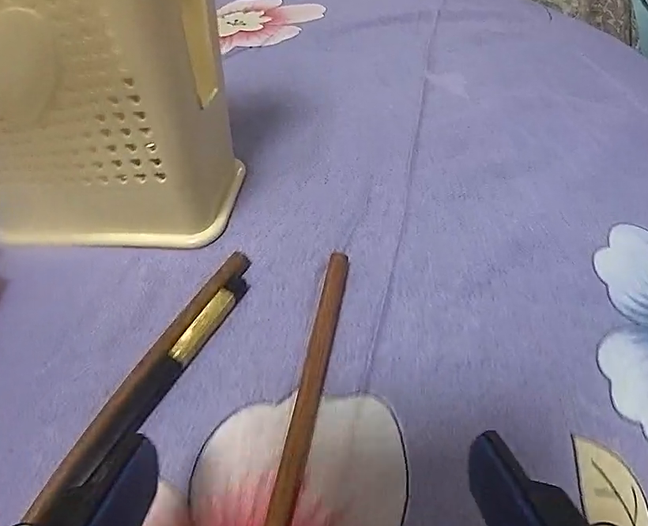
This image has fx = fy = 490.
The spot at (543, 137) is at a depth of 25.2 centimeters.
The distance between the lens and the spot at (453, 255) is 19.4 centimeters.
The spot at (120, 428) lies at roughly 14.5 centimeters from the camera.
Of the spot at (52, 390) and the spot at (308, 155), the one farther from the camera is the spot at (308, 155).
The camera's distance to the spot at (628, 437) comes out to 13.5 centimeters.
